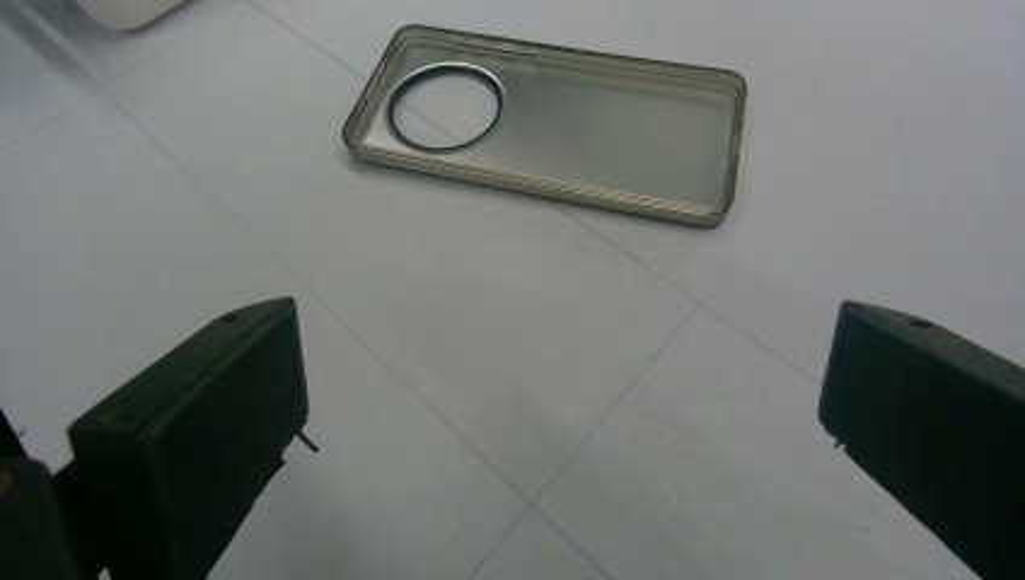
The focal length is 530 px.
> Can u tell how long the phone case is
17.4 cm.
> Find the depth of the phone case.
23.8 cm.
